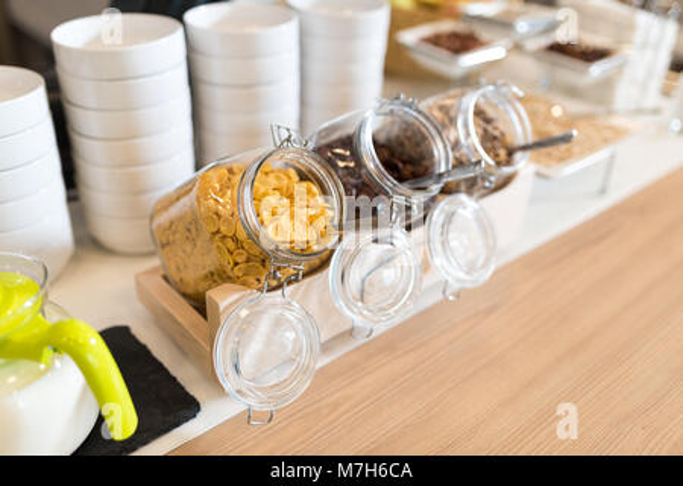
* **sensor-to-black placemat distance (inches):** 35.3
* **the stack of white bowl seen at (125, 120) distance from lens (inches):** 38.7
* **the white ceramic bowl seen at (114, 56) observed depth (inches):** 37.2
